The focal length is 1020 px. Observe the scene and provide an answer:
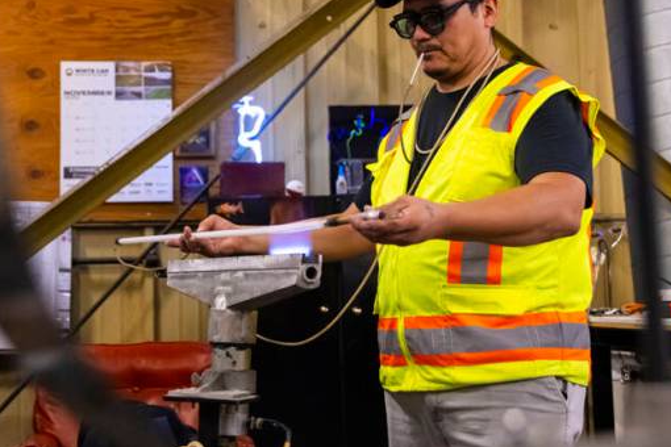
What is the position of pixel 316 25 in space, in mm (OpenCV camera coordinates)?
(-74, -768, 3917)

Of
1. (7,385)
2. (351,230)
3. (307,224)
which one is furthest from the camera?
(7,385)

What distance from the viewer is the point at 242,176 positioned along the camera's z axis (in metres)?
4.40

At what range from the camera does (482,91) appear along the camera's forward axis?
2056 mm

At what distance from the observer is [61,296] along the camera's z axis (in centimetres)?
439

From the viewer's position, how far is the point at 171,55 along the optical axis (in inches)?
186

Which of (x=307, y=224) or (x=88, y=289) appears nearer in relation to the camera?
(x=307, y=224)

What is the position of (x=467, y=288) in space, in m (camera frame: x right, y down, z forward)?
(0.25, 0.12, 1.93)

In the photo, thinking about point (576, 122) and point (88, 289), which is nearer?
point (576, 122)

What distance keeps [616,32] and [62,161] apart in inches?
98.0

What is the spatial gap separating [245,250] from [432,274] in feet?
1.24

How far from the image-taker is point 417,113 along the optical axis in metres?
2.29

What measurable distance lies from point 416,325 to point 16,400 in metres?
3.08

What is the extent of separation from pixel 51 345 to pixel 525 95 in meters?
1.58

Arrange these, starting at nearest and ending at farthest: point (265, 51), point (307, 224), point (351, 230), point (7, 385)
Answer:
point (307, 224) → point (351, 230) → point (265, 51) → point (7, 385)

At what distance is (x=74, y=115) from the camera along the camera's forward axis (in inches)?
182

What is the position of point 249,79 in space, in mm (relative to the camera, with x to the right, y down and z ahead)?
(-331, -553, 3874)

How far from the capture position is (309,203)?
13.6 ft

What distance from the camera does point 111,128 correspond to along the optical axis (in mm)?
4627

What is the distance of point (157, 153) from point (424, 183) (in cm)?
193

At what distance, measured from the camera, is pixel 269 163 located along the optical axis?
4500 millimetres

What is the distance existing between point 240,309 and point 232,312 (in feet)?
0.06

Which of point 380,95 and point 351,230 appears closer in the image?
point 351,230
